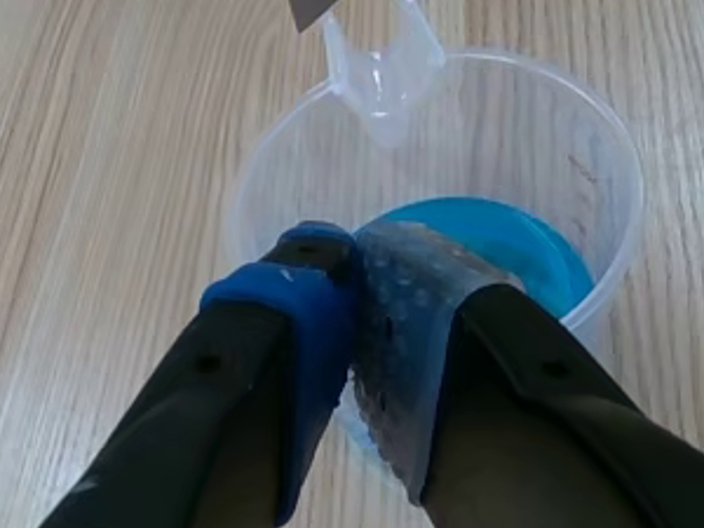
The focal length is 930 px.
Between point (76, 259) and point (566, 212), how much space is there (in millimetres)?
180

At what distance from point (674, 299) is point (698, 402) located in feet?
0.113

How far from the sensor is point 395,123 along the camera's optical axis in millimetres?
250

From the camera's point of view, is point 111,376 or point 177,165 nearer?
point 111,376

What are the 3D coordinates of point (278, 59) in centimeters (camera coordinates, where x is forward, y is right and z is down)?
(37.9, -3.1, -8.4)

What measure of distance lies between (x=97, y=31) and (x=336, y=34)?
20.2 centimetres

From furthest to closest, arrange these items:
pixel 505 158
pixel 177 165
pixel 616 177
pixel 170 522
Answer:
pixel 177 165 > pixel 505 158 > pixel 616 177 > pixel 170 522

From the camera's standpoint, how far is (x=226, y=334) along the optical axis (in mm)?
89

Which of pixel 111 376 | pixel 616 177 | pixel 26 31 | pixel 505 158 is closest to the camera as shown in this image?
pixel 616 177

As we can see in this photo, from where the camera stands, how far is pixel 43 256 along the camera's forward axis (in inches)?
13.38

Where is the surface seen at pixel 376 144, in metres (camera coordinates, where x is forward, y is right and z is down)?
(0.253, 0.006, -0.032)

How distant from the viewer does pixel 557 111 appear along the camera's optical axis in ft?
0.753

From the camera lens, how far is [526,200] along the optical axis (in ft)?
0.879

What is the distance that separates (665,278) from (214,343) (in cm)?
22.9

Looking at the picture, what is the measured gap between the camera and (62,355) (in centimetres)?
31.2

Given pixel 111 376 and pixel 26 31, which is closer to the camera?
pixel 111 376

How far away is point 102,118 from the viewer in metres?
0.377

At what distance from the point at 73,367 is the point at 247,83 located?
13.7 centimetres

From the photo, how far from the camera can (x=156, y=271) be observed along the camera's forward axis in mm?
326

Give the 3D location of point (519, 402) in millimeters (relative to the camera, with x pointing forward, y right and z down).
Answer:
(83, 15, 12)

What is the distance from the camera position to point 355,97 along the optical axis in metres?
0.239

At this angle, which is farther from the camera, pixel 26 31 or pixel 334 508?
pixel 26 31
